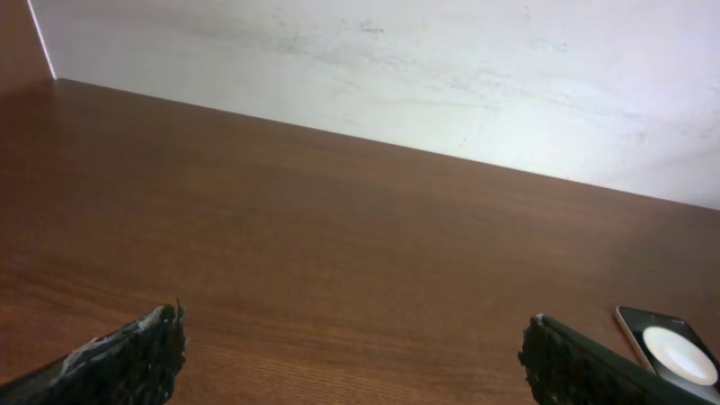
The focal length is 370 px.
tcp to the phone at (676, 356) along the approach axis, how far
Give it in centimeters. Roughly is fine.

16 cm

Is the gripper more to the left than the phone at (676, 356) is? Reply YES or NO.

YES

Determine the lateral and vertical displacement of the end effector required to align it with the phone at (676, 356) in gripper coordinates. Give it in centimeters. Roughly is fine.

28 cm to the right, then 19 cm down

